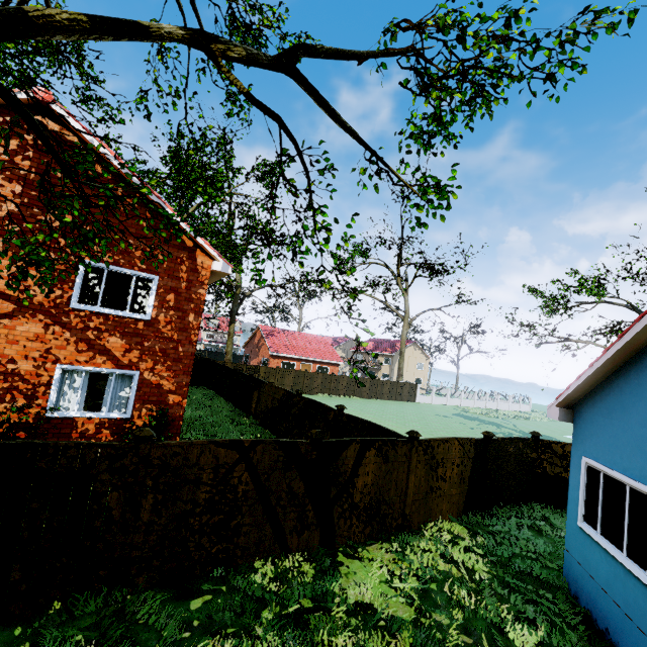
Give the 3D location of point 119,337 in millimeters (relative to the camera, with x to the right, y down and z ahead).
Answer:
(-6085, 408, 9664)

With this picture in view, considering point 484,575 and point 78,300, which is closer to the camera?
point 484,575

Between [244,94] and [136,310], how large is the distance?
8.25 metres

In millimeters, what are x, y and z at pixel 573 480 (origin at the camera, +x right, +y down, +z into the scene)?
(5523, 3470, 7141)

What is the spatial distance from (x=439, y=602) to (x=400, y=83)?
349 inches

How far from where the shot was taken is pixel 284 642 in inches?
180

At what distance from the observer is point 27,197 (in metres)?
8.60

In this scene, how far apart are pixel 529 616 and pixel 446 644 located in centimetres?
208

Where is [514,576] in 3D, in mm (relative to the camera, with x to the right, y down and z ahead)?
(4186, 5562, 7105)

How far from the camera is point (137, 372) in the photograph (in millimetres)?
9883

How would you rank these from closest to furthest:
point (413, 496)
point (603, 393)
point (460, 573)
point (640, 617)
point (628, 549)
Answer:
point (640, 617)
point (628, 549)
point (603, 393)
point (460, 573)
point (413, 496)

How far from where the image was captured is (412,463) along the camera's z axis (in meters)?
8.36

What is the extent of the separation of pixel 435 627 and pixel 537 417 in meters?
53.4

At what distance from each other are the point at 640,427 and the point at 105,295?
12.8 m

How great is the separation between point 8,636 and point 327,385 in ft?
102

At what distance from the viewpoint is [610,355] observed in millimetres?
5957

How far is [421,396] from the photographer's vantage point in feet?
139

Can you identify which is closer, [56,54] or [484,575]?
[484,575]

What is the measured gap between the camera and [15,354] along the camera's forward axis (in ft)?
27.7

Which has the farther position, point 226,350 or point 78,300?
point 226,350

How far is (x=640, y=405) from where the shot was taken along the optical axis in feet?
18.0

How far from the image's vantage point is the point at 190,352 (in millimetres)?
10703

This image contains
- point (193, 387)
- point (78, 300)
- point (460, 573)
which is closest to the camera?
point (460, 573)
